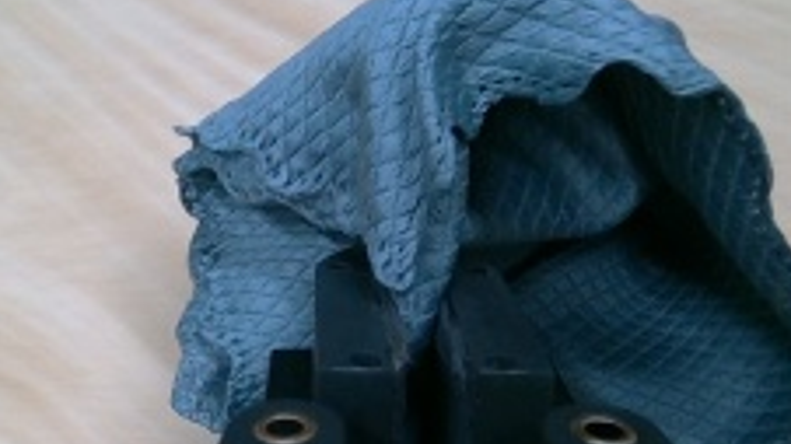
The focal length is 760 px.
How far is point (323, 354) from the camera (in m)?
0.076
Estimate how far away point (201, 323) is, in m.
0.108
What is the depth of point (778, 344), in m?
0.093
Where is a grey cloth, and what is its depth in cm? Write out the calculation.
Position in the image: (502, 117)
Edge pixels: (176, 168), (784, 243)
Size in pixels = √((784 − 176)² + (243 − 168)²) = 613 px
True size ≈ 7.8 cm
Depth = focal length × true size / size in pixels = 760 × 7.8 / 613 = 9.7 cm
